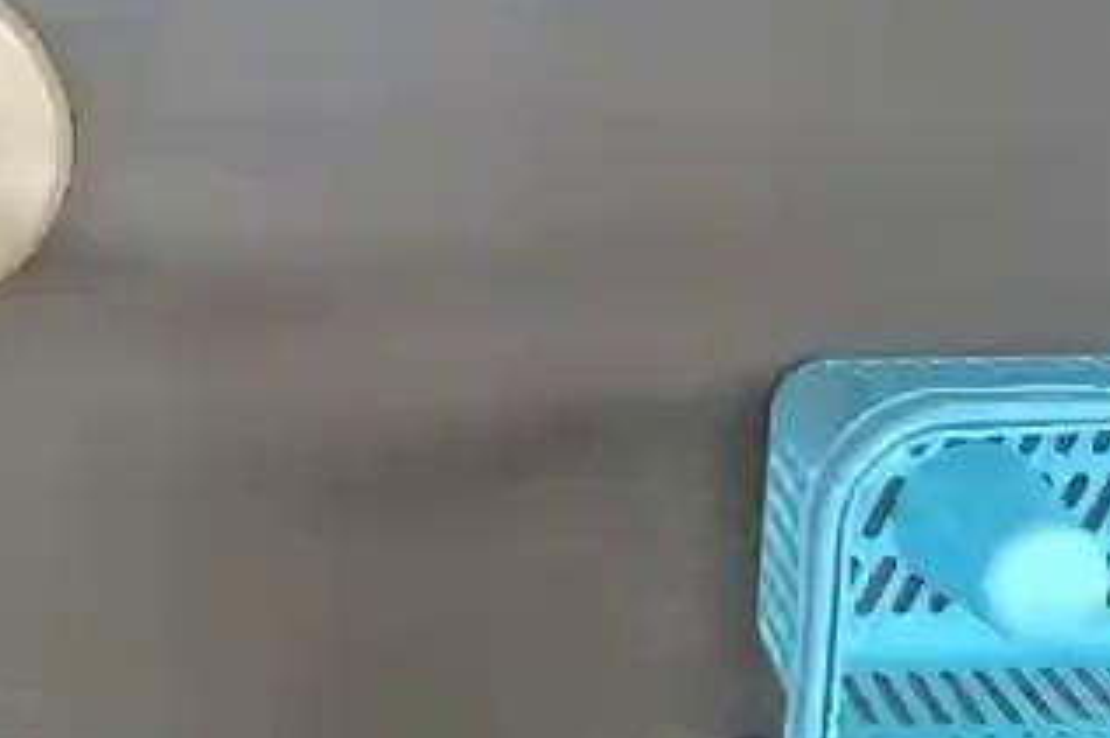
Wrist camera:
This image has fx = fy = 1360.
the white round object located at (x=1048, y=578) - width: 52 millimeters
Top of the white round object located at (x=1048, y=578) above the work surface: 92 millimeters
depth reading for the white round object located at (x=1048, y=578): 570 millimeters
